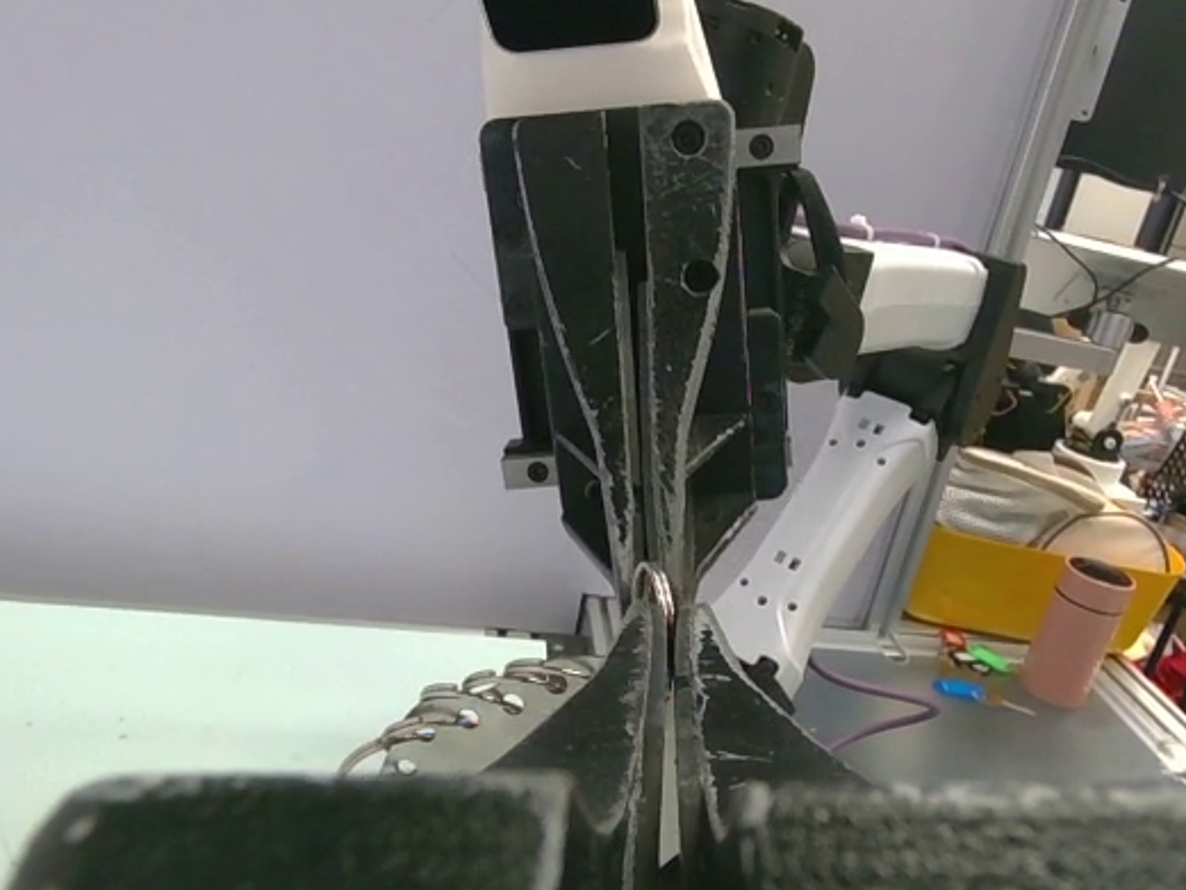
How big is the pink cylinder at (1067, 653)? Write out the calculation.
Real size ≈ 14.4 cm
Edge pixels: (1046, 702), (1106, 564)
Apparent size = √((1106 - 1046)² + (702 - 564)²) = 150 px
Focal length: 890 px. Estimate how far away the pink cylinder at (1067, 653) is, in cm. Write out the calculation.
Distance = focal length · real size / apparent size = 890 · 14.4 / 150 = 85.4 cm
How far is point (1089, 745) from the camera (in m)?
0.797
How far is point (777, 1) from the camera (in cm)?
66.9
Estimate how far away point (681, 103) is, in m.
0.204
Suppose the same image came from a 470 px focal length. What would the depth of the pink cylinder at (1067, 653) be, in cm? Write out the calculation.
Distance = focal length · real size / apparent size = 470 · 14.4 / 150 = 45.1 cm
